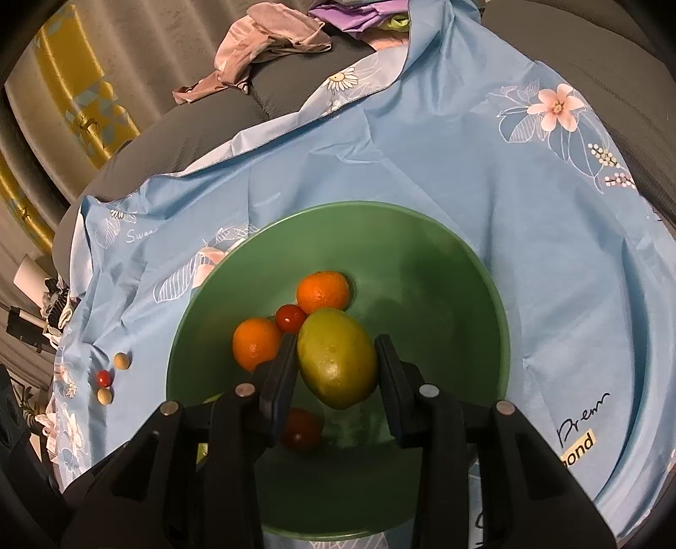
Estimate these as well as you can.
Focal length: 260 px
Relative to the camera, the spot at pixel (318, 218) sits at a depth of 19 cm.
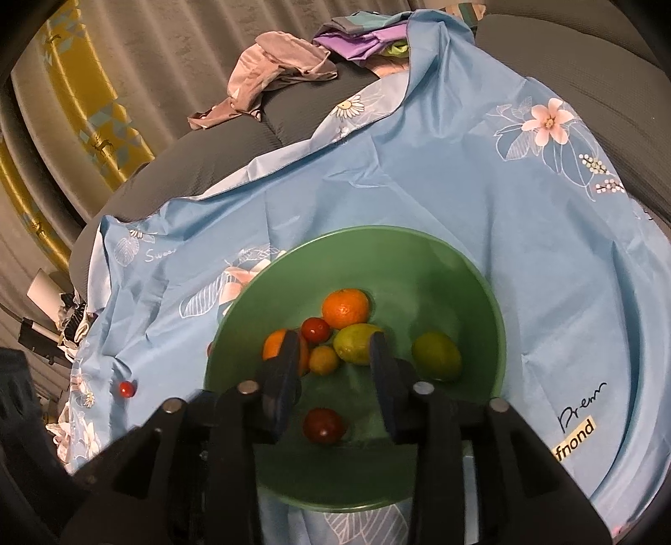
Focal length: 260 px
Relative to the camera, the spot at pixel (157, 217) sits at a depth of 45 cm.
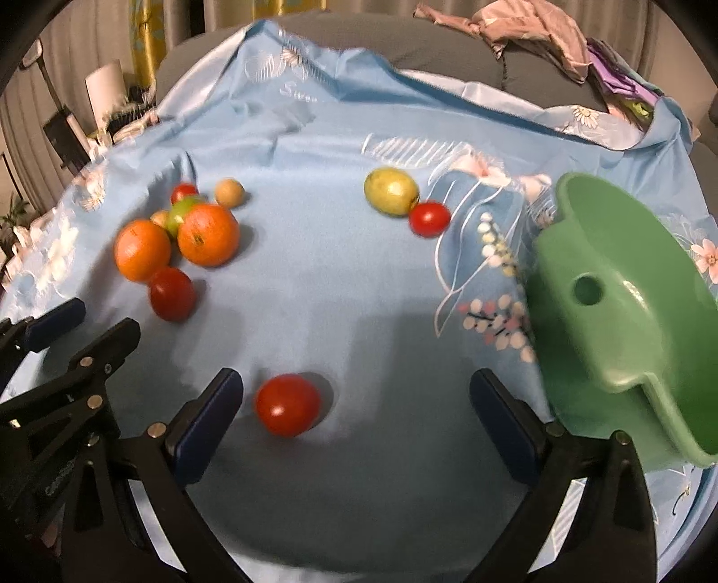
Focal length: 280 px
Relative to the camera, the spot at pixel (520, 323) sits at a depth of 11 cm.
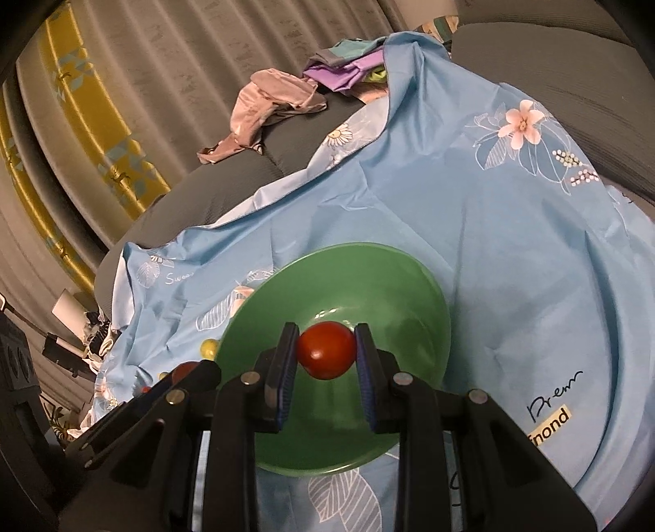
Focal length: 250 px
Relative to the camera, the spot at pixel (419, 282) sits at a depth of 19 cm.
